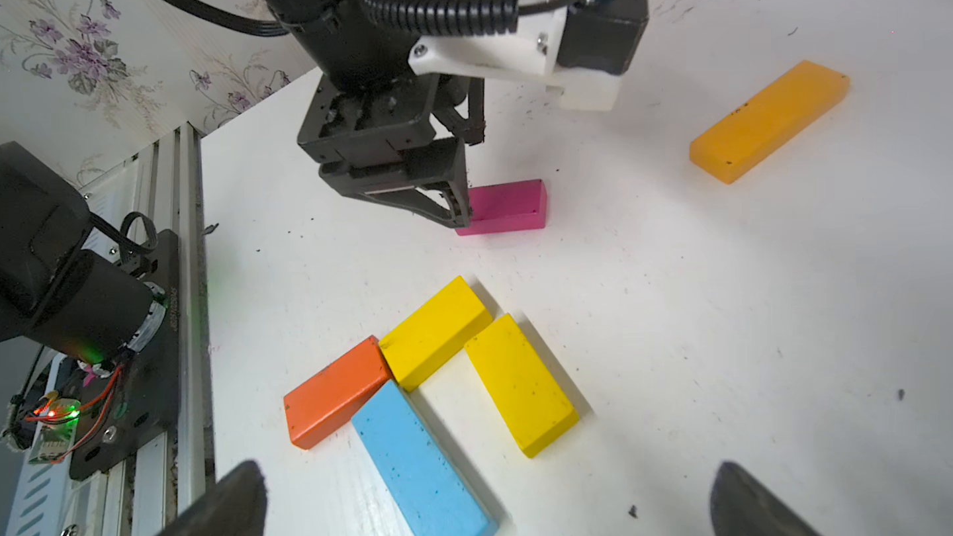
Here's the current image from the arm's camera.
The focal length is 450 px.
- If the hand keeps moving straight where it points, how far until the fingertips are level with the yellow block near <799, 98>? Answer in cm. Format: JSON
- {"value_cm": 20.4}
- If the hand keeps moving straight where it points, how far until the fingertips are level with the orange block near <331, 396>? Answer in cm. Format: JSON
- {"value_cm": 12.0}
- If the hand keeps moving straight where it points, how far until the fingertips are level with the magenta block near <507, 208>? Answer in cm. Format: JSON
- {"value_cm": 19.8}
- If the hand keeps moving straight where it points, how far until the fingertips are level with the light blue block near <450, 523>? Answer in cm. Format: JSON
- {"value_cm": 5.6}
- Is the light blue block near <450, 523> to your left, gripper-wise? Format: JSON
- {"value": true}
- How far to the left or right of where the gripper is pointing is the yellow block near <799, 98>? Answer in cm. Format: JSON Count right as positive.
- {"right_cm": 18.5}
